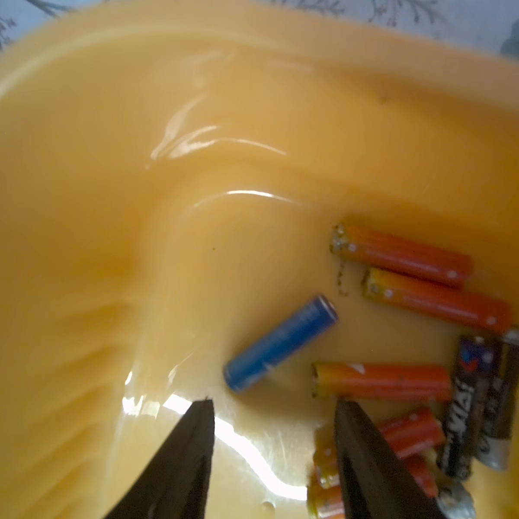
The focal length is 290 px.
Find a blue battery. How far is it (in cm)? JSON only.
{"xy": [309, 321], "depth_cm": 10.1}
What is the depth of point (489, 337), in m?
0.10
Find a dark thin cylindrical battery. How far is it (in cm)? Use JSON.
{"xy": [474, 364], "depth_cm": 9.2}
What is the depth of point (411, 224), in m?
0.10
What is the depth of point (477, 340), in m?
0.09
